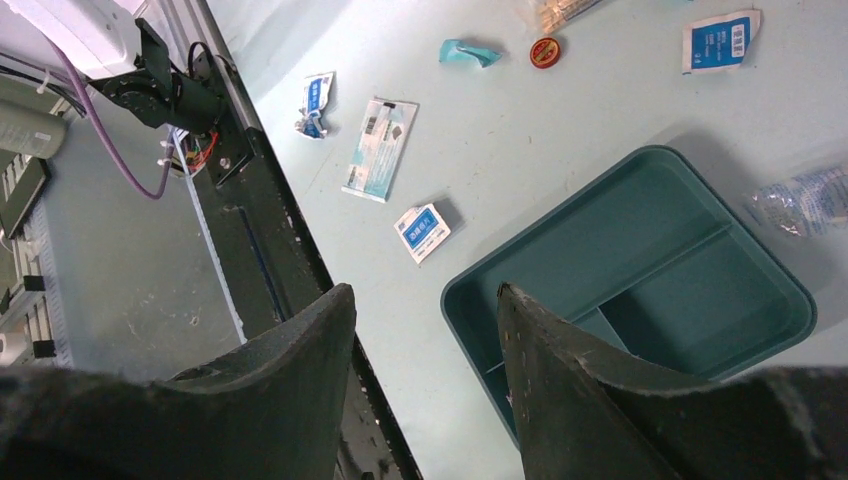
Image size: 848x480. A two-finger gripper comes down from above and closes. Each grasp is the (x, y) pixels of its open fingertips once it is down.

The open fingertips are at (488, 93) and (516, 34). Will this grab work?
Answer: No

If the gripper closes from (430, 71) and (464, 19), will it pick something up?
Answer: No

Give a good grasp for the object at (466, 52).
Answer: [[465, 72], [481, 40]]

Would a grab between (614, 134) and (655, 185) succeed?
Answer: No

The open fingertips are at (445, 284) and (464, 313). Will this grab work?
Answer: No

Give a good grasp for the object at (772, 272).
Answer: [[534, 214], [553, 241]]

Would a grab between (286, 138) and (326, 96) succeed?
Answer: No

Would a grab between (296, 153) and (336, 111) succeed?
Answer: Yes

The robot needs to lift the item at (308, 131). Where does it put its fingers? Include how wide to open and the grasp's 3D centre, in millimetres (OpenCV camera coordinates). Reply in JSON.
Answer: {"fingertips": [[295, 142], [326, 115]], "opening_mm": 50, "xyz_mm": [-132, -128, 489]}

